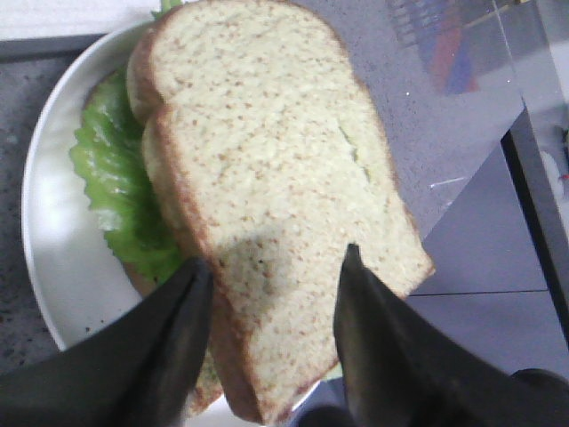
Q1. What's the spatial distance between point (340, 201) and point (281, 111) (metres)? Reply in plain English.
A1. The 3D distance between point (340, 201) and point (281, 111) comes to 0.043 meters.

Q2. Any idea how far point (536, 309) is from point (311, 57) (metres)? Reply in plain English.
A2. In the real scene, point (536, 309) and point (311, 57) are separated by 0.989 meters, point to point.

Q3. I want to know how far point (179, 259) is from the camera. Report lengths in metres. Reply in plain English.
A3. The camera is separated from point (179, 259) by 0.150 meters.

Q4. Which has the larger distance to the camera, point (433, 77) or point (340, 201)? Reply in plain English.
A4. Seen from the camera, of point (433, 77) and point (340, 201) the further one is point (433, 77).

